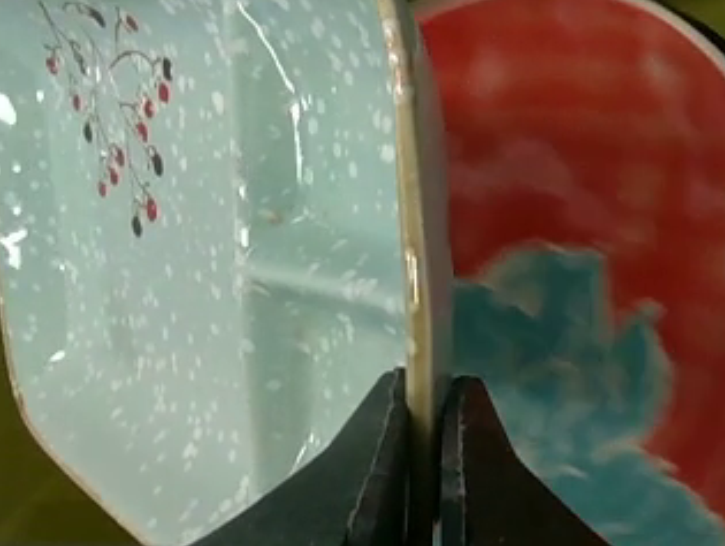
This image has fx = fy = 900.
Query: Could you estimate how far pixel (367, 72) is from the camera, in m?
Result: About 0.158 metres.
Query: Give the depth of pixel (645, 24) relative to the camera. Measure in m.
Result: About 0.242 metres.
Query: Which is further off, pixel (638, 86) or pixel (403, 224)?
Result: Pixel (638, 86).
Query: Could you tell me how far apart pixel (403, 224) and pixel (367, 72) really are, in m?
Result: About 0.039 metres.
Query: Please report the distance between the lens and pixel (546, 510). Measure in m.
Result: About 0.087 metres.
